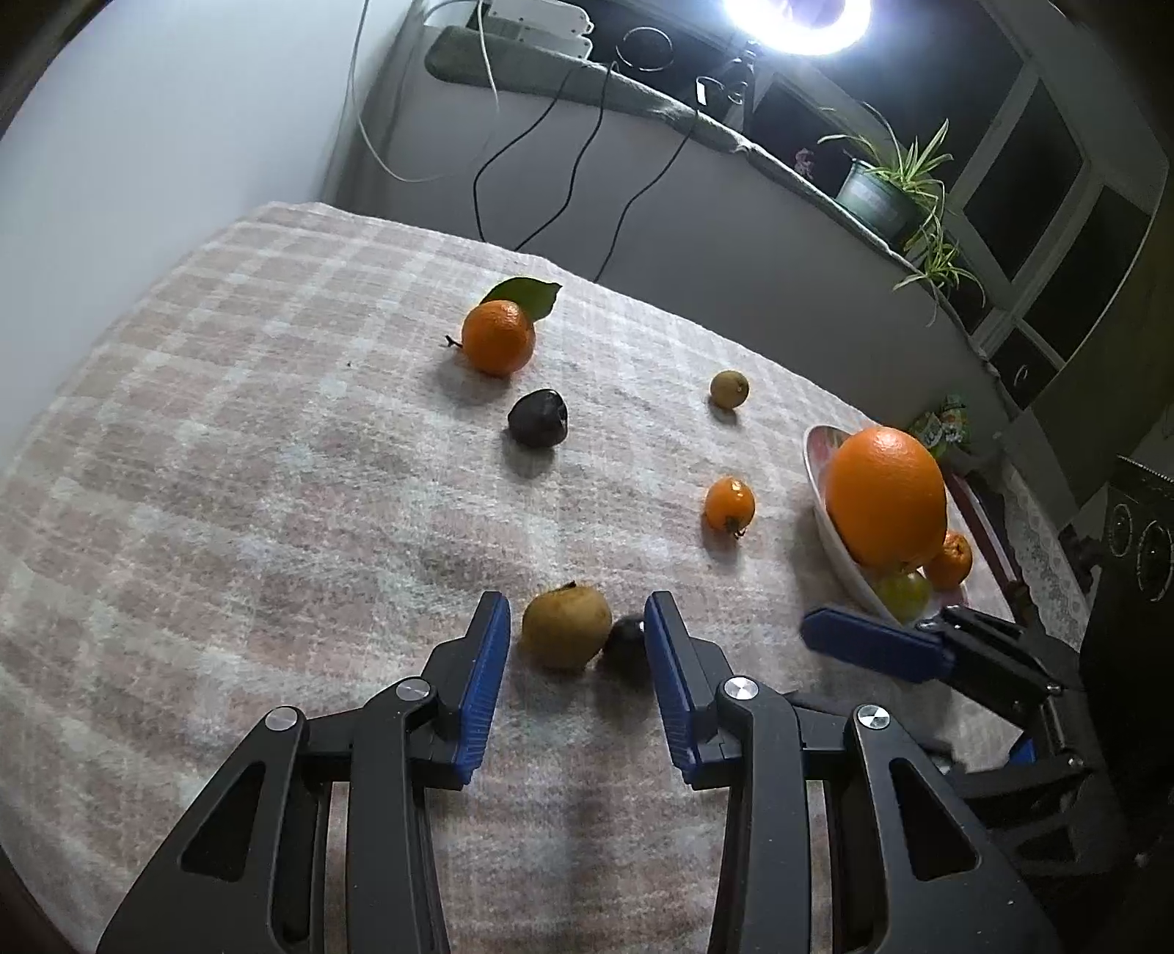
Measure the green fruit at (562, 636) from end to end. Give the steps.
Physical size ~ 2.7 cm
Edges: (554, 669), (577, 584)
Size in pixels = sqrt((577 - 554)**2 + (669 - 584)**2) = 88 px
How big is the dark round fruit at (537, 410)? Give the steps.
Physical size ~ 2.5 cm
Edges: (537, 390), (537, 448)
Size in pixels = 448 - 390 = 58 px
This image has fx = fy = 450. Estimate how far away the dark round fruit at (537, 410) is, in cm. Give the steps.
Distance from the camera = focal length * physical size / size in pixels = 450 * 2.5 / 58 = 19.4 cm
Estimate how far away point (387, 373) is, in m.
0.186
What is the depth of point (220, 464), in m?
0.123
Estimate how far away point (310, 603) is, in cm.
11.4
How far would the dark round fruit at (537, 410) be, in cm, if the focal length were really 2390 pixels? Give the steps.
Distance from the camera = focal length * physical size / size in pixels = 2390 * 2.5 / 58 = 103.0 cm
